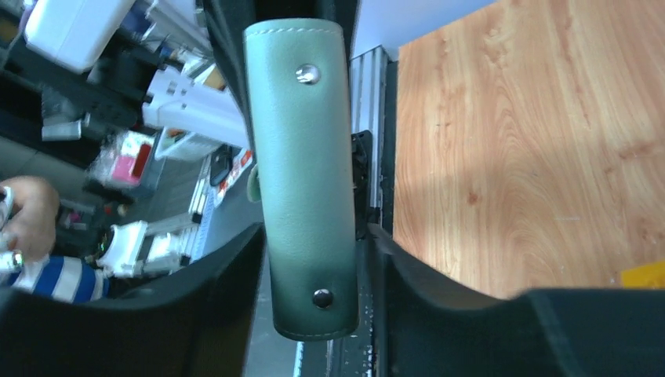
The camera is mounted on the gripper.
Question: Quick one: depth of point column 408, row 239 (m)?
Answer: 0.470

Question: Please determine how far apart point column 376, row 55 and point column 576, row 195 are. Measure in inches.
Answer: 18.1

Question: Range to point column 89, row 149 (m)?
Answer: 3.858

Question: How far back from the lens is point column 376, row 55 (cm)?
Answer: 68.7

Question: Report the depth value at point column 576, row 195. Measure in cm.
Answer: 36.4

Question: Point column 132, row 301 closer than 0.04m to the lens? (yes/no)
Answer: no

